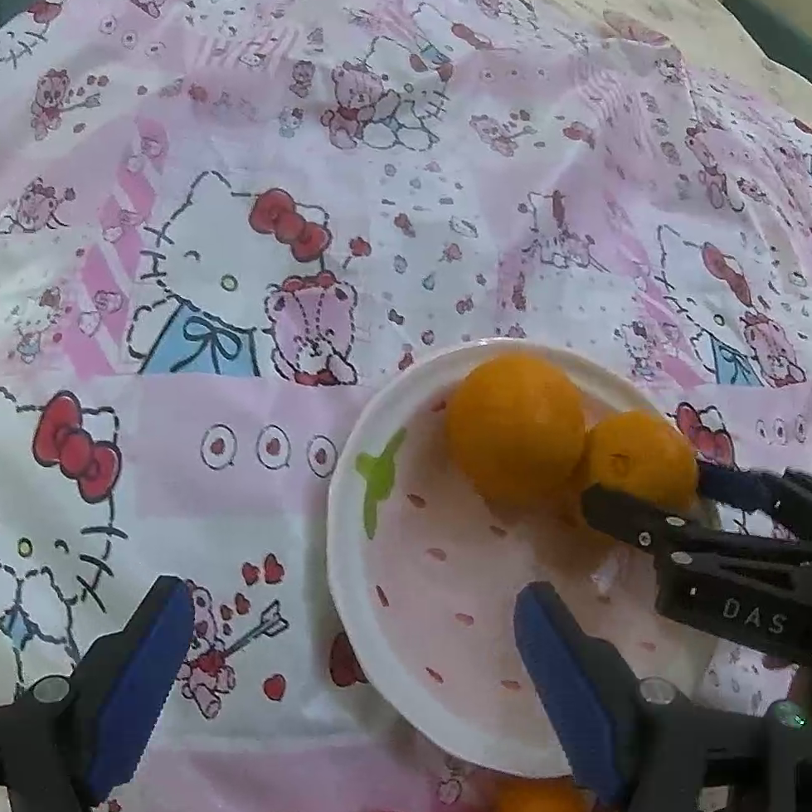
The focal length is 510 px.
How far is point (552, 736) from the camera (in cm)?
17.1
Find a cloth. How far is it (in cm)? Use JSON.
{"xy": [250, 170], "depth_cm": 26.1}
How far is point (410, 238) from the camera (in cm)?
25.5
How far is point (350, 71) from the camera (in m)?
0.28
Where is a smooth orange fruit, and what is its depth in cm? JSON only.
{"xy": [517, 413], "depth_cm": 19.3}
